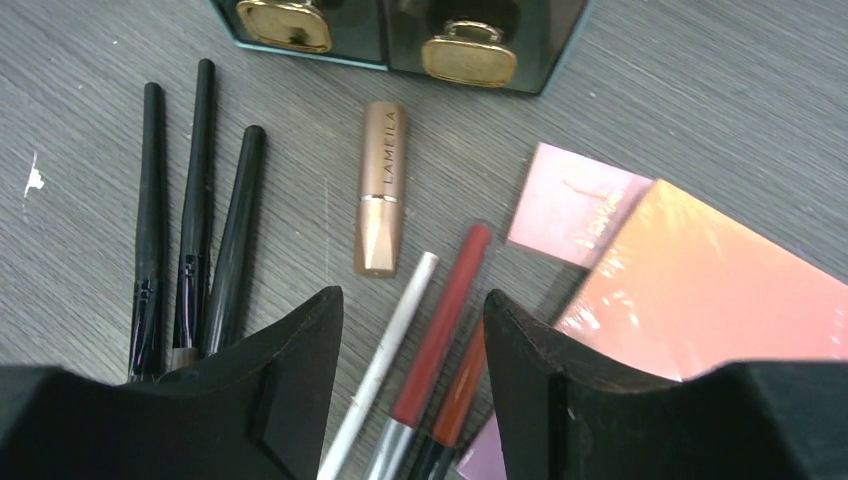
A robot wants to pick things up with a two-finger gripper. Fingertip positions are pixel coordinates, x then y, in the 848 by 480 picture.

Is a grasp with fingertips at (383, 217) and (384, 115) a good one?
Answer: No

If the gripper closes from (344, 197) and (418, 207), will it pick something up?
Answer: Yes

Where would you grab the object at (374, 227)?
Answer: [[336, 187], [429, 193]]

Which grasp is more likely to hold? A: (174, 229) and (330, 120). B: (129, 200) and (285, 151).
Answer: B

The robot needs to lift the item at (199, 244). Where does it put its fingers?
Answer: [[110, 221], [298, 196]]

